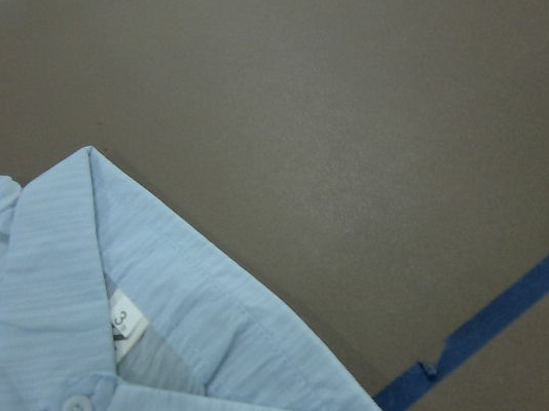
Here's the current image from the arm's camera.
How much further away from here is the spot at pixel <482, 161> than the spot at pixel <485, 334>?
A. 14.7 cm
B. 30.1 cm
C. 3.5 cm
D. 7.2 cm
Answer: C
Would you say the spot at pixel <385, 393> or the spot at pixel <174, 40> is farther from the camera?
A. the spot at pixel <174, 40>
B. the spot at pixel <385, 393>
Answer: A
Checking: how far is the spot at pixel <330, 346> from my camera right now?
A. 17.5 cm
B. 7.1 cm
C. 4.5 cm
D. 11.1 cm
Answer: A
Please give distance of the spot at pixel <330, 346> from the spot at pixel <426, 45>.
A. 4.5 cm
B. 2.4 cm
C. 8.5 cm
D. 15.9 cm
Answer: D
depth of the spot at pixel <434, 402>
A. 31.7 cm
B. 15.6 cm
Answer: B
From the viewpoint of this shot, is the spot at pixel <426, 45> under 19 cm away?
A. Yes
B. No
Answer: B
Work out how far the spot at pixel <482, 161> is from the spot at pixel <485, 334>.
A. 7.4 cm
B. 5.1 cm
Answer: A
